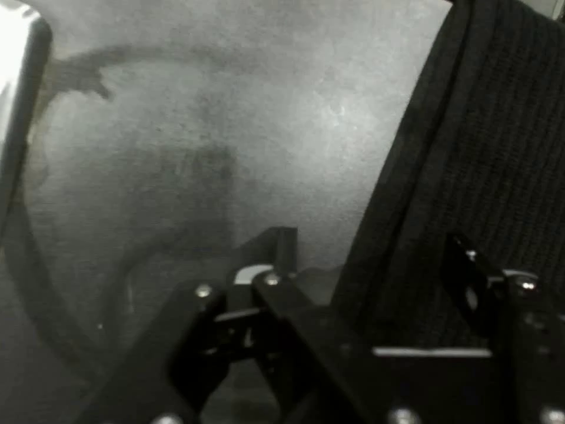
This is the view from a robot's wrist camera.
what depth is the spot at x=66, y=115 at
(Unit: m)

about 0.152m

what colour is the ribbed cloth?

black

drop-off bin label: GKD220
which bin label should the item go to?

GKD220

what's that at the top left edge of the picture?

a shiny, silvery metal object with a rounded corner

Ranking the spot at x=545, y=381 and the thick hem at pixel x=406, y=170 by distance from the camera, which comes out farther?

the thick hem at pixel x=406, y=170

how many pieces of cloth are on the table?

one

